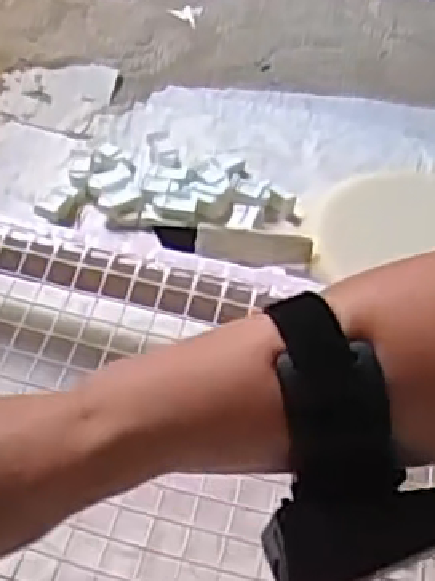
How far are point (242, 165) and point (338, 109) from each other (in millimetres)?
126

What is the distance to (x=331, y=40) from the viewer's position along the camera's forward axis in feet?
2.765

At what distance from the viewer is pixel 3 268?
51.3cm

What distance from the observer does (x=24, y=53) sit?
77.8 centimetres

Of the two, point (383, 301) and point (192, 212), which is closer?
point (383, 301)

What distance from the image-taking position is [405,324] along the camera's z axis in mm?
346

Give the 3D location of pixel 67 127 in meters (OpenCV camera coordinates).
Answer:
(-0.116, -0.126, 0.709)

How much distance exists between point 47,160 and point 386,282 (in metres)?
0.370

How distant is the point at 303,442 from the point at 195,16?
599 millimetres

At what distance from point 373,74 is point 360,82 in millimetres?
23

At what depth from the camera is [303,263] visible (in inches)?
23.82

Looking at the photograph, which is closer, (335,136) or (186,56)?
(335,136)

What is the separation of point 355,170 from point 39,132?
242 mm

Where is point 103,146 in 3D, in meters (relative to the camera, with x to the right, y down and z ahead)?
(-0.083, -0.105, 0.670)

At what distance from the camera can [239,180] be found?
2.154 feet

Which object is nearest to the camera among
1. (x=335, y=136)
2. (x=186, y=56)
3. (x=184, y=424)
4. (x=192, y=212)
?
(x=184, y=424)

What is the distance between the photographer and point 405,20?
2.909 feet

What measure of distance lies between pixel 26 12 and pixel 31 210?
0.991 ft

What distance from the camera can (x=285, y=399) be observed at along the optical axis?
34.2 cm

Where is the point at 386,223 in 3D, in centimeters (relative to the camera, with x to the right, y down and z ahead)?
(11.7, -4.8, 66.9)

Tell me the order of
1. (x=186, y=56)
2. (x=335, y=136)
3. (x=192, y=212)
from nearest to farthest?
(x=192, y=212)
(x=335, y=136)
(x=186, y=56)

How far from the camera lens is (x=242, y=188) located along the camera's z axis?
657 mm

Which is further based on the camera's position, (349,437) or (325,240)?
(325,240)
